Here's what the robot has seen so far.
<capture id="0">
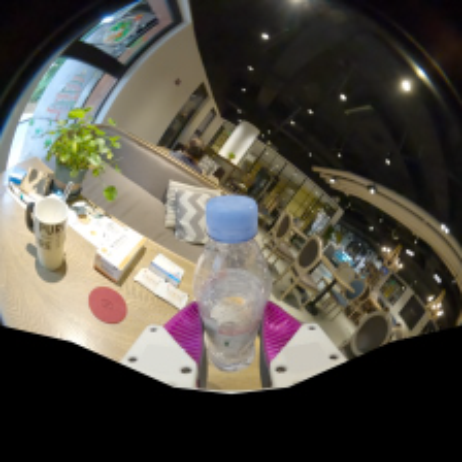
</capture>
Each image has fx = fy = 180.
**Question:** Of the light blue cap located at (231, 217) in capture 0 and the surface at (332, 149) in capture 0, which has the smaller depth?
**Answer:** the light blue cap located at (231, 217) in capture 0

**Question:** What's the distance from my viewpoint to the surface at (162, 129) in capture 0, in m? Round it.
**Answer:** 2.8 m

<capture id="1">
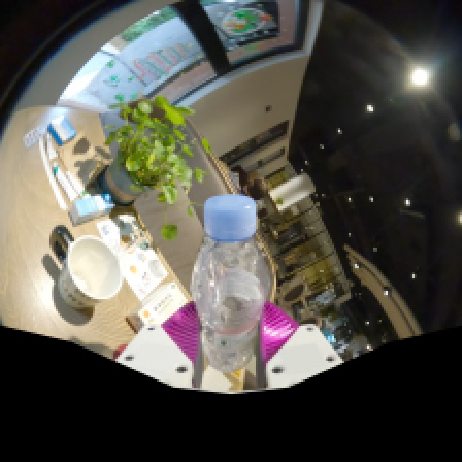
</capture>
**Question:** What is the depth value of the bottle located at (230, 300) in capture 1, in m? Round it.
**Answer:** 0.1 m

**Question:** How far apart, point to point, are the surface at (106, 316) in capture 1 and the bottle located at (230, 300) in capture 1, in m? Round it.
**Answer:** 0.3 m

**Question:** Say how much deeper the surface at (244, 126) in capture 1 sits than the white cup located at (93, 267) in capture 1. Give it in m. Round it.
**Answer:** 2.3 m

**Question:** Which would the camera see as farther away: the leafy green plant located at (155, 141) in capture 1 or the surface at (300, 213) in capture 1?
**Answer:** the surface at (300, 213) in capture 1

